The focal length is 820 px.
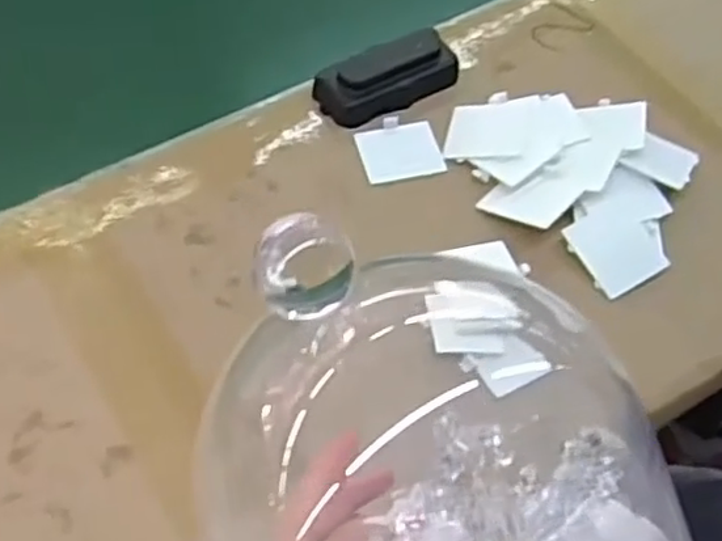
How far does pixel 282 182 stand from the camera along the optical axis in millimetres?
582

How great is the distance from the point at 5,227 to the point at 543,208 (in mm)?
359

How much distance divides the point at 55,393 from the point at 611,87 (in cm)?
45.6

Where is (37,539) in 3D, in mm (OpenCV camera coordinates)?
(-180, 149, 426)

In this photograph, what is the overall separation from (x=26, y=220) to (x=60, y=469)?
0.185 metres

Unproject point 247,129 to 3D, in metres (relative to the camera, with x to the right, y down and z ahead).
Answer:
(-0.084, -0.099, 0.596)

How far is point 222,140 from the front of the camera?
588mm

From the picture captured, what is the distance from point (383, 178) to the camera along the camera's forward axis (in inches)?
23.12

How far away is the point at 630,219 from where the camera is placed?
1.856ft

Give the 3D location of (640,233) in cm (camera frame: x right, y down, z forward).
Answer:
(18.2, -2.1, 56.3)

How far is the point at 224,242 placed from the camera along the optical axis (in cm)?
54.0

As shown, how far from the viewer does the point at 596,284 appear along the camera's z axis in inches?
21.52

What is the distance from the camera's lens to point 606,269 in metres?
0.550

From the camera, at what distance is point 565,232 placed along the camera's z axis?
561 mm

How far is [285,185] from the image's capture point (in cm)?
58.0
